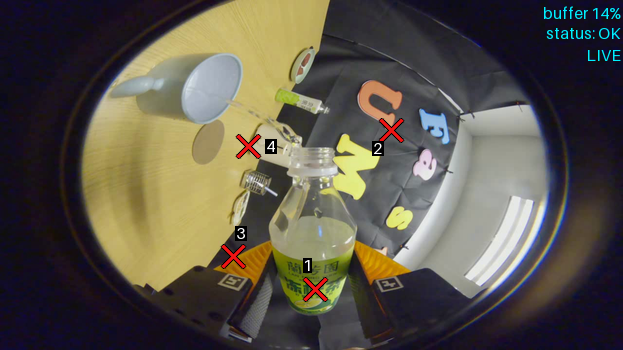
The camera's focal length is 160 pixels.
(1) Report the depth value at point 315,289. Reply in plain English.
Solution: I'd estimate 86 millimeters.
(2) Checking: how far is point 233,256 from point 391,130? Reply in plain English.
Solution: Close to 1389 millimeters.
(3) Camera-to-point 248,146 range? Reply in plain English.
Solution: Looks like 527 millimeters.
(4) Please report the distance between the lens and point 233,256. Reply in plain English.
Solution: Close to 824 millimeters.
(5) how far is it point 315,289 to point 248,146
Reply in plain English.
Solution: About 554 millimeters apart.
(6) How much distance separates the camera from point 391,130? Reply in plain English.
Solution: The depth is 841 millimeters.
